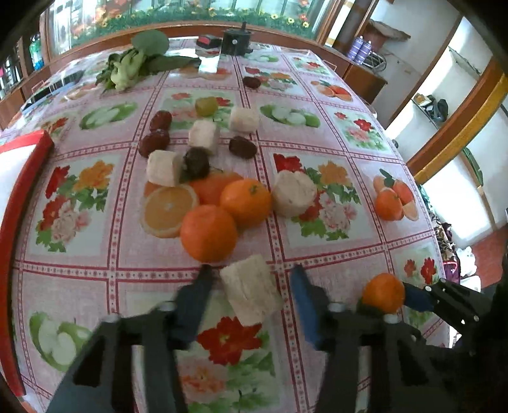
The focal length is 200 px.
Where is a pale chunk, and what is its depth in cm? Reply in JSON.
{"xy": [250, 289], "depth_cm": 10.2}
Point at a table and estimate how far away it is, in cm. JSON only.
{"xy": [317, 95], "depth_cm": 27.4}
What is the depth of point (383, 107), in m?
1.047
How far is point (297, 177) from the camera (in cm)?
14.1
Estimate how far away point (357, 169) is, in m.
0.206
